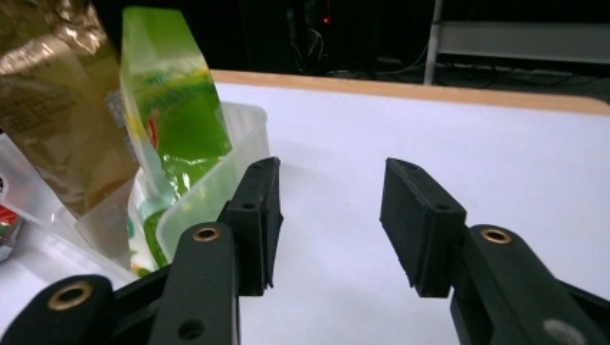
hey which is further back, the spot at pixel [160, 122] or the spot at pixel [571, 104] The spot at pixel [571, 104].
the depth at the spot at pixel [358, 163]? Around 32.2cm.
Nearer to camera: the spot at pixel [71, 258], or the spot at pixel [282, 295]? The spot at pixel [282, 295].
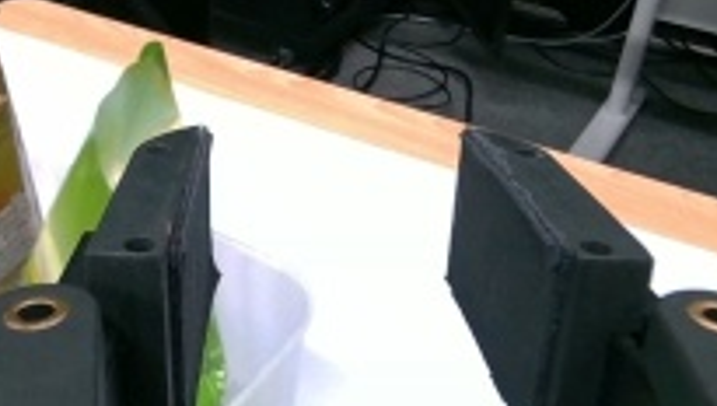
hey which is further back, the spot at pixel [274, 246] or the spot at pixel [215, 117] The spot at pixel [215, 117].
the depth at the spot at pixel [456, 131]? Around 54.5cm.
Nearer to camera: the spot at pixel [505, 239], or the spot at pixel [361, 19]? The spot at pixel [505, 239].
